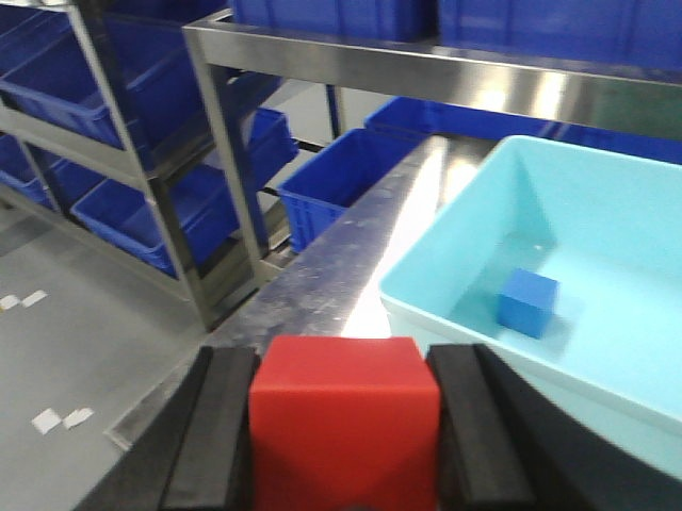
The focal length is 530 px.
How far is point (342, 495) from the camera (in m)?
0.098
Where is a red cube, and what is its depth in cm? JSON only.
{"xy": [343, 409], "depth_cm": 9.4}
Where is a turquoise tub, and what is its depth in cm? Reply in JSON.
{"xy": [480, 235], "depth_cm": 46.1}
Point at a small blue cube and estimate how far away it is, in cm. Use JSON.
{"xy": [530, 301], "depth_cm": 39.7}
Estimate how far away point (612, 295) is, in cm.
43.2
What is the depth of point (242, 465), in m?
0.084
